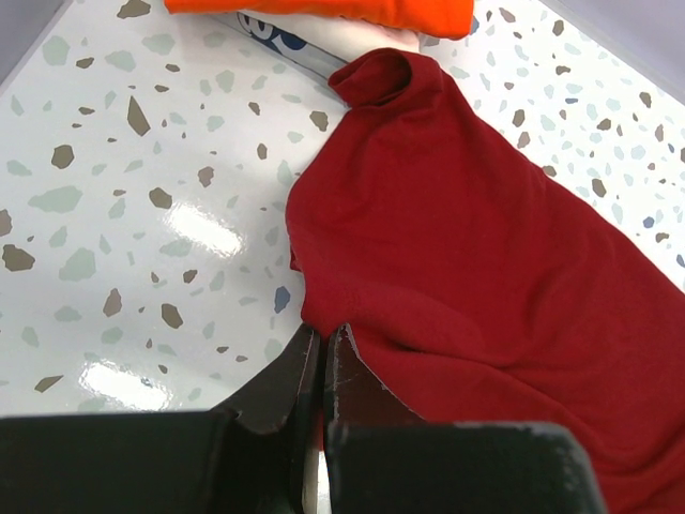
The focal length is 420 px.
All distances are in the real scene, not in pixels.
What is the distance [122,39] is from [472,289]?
35.6cm

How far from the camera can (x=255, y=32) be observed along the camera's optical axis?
34.2 centimetres

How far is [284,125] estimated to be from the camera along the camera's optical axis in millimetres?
355

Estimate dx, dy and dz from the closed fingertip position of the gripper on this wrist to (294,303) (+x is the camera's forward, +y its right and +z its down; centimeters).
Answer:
(19.4, -3.7, 1.1)

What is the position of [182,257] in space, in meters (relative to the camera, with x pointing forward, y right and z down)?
(0.325, -0.131, -0.002)

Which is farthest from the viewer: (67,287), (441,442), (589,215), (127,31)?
(589,215)

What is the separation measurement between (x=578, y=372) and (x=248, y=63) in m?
0.40

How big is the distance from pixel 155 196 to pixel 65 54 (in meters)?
0.13

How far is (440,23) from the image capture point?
0.32 meters

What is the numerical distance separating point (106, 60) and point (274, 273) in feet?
0.70

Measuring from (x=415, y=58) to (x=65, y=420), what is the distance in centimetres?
32.0

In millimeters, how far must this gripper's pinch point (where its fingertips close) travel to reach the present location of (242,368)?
204

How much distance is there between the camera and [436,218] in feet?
1.20

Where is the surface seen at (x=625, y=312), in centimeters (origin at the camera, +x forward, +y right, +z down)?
(40.5, 27.1, 5.1)

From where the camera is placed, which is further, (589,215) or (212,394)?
(589,215)

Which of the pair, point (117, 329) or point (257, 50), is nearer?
point (117, 329)

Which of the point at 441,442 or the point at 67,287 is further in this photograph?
the point at 67,287

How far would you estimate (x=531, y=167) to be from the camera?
382mm

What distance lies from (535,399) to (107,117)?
0.42 meters

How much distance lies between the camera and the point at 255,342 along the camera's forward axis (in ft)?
1.09

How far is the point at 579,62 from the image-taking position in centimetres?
43.9

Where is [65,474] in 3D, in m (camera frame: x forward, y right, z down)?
(0.030, -0.021, 0.016)

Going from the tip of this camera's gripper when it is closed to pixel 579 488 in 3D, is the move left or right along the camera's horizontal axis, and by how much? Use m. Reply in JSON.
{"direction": "right", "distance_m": 0.025}

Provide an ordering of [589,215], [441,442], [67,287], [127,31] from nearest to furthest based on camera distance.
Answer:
1. [441,442]
2. [67,287]
3. [127,31]
4. [589,215]

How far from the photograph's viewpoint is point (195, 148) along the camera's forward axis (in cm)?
33.6

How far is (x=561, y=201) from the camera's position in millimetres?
390

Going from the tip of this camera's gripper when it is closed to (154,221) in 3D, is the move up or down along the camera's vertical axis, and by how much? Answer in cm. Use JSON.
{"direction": "up", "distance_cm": 5.5}
